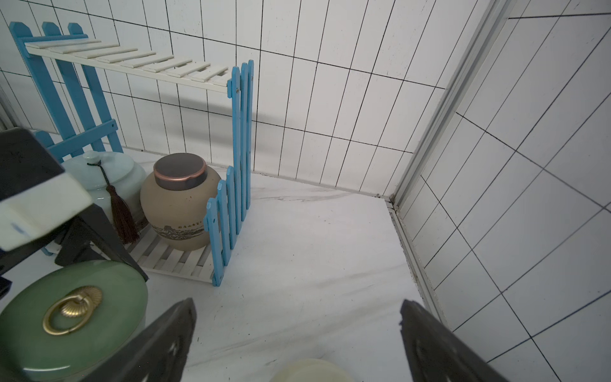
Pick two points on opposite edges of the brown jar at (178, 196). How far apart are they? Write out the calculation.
Physical size ≈ 14.2 cm
Opposite edges: (170, 245), (186, 153)
Size in the image = √((186 − 170)² + (245 − 153)²) = 93 px
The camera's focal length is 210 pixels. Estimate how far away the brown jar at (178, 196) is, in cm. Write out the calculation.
Distance = focal length × physical size ÷ size in the image = 210 × 14.2 ÷ 93 = 32.1 cm
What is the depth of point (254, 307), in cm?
34.2
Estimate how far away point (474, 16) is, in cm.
42.6
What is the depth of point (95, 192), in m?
0.309
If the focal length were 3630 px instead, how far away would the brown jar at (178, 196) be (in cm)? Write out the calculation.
Distance = focal length × physical size ÷ size in the image = 3630 × 14.2 ÷ 93 = 554.3 cm
